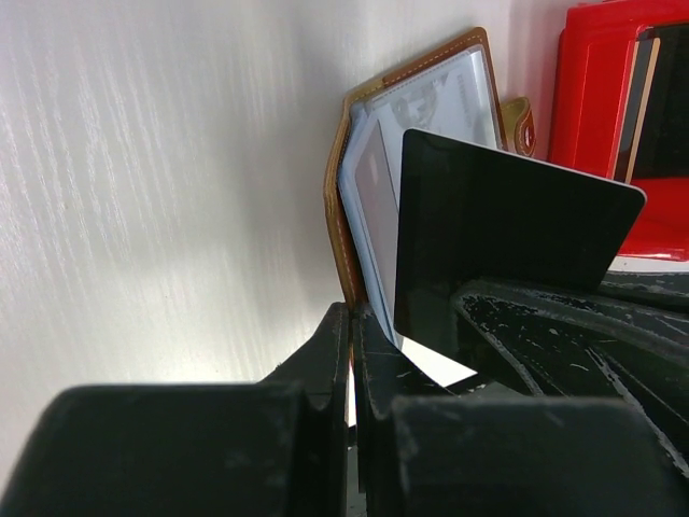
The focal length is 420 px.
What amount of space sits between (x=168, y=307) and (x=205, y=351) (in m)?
0.03

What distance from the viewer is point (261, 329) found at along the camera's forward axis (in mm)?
201

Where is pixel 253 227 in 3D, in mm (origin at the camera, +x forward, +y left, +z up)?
(180, 41, 13)

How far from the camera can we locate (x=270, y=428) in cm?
3.2

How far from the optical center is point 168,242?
16.6 cm

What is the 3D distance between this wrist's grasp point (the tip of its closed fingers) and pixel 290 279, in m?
0.06

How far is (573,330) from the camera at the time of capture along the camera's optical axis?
0.10 metres

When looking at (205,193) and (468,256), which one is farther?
(205,193)

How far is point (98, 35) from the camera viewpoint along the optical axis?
13.2cm

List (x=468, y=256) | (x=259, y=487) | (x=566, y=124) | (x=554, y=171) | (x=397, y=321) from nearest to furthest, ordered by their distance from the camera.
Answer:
(x=259, y=487) → (x=554, y=171) → (x=468, y=256) → (x=397, y=321) → (x=566, y=124)

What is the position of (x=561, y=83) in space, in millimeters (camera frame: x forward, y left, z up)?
(208, -106, 88)

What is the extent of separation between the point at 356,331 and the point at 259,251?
0.284 feet

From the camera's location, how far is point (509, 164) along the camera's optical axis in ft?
0.38

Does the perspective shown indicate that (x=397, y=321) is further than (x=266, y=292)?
No

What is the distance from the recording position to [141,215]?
0.16 metres

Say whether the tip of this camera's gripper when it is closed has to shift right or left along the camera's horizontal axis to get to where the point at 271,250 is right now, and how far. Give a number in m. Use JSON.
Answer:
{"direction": "left", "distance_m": 0.036}

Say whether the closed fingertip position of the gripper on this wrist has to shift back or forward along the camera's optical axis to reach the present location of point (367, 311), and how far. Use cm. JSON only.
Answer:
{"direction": "back", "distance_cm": 1.8}

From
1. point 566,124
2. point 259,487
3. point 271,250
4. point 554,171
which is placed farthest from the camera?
point 566,124

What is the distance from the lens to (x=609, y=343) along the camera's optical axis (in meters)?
0.10

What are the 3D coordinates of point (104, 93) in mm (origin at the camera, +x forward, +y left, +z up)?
(138, 81, 55)

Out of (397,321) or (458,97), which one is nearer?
(397,321)

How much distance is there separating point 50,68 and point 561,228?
0.16 meters

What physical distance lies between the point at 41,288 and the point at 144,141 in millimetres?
65

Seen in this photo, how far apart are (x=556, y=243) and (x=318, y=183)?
0.11 m

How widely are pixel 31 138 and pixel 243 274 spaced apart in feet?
0.29

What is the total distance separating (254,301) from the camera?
7.63 inches

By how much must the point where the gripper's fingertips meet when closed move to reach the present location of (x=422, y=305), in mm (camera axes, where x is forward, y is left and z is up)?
(4, -25, 2)
